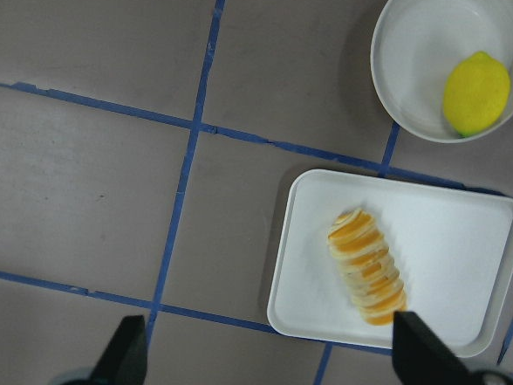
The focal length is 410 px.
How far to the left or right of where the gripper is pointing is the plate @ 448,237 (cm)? right 25.7 cm
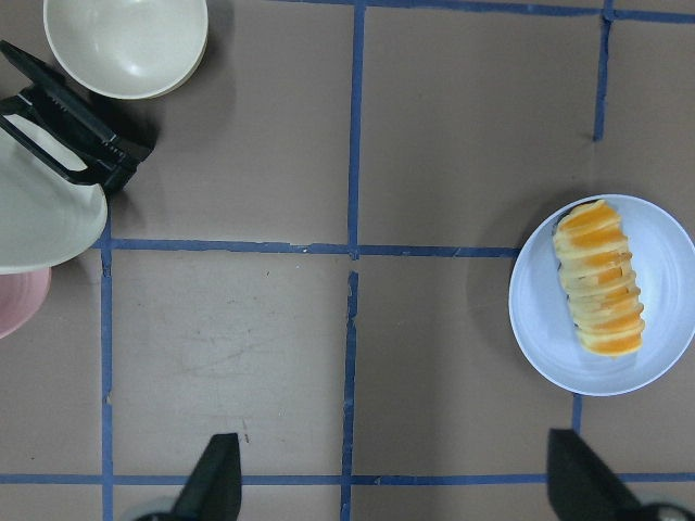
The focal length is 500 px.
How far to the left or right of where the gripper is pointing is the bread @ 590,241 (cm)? right 20.8 cm
